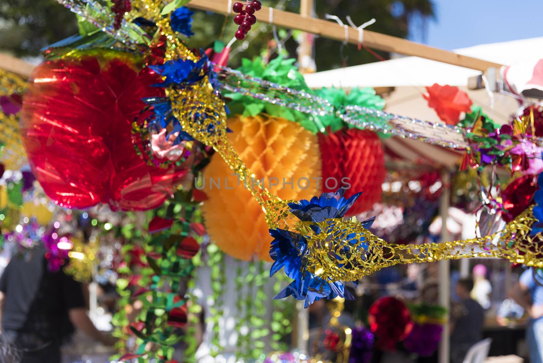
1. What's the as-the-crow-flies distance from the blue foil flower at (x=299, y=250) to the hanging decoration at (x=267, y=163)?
They're about 1.2 feet apart.
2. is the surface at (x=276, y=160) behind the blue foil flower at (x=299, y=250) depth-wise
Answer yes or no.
yes
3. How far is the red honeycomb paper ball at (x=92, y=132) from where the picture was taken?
It's 4.6 feet away.
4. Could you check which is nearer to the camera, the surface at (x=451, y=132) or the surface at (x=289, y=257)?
The surface at (x=289, y=257) is the nearer one.
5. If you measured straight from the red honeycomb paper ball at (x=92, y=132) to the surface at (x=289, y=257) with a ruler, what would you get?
About 1.4 feet apart.
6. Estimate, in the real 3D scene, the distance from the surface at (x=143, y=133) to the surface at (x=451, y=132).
roughly 1.8 feet
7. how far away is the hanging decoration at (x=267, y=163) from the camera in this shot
5.1 feet from the camera.
